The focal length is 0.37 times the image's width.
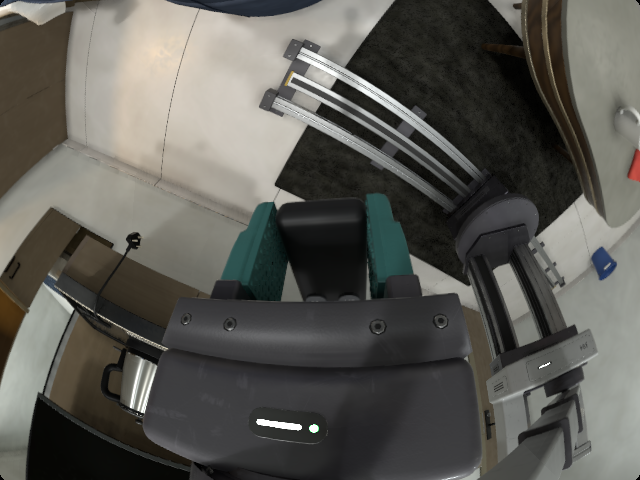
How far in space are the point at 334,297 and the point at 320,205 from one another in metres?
0.07

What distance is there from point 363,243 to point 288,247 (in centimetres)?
3.9

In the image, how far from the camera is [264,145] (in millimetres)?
892

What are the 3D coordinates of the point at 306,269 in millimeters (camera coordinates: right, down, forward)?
(-8, 17, 137)

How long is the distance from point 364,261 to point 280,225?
0.05m

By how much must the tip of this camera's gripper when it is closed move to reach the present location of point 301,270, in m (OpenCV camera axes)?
(-0.013, 0.026, 0.007)

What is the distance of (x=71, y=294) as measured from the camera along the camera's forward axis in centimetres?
30.2

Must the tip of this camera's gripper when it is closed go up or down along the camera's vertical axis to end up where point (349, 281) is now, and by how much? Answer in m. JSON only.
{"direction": "down", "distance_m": 0.033}

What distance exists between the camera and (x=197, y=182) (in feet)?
3.37

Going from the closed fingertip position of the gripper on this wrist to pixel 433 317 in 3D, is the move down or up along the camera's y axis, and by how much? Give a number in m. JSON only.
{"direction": "down", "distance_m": 0.030}

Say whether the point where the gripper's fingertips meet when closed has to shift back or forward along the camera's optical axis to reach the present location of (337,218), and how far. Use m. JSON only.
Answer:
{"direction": "back", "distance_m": 0.021}

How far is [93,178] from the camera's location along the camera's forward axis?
78.3cm

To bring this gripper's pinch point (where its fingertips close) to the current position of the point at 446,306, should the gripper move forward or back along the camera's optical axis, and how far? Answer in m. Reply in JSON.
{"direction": "back", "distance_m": 0.071}

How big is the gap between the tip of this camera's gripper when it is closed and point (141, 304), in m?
0.59

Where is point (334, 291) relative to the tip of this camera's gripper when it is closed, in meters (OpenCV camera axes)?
(0.007, 0.041, 0.020)

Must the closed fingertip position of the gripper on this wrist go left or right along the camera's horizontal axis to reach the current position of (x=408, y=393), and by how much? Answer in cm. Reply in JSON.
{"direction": "right", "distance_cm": 1.8}

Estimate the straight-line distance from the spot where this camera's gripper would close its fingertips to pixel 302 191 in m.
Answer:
0.93

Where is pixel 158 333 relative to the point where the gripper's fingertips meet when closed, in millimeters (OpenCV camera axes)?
(-331, 199, 253)

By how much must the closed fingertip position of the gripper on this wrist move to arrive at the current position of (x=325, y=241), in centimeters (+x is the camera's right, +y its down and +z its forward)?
(0.1, 0.9, -1.1)

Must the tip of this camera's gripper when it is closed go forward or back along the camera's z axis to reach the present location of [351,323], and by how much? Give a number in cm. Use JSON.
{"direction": "back", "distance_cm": 6.9}
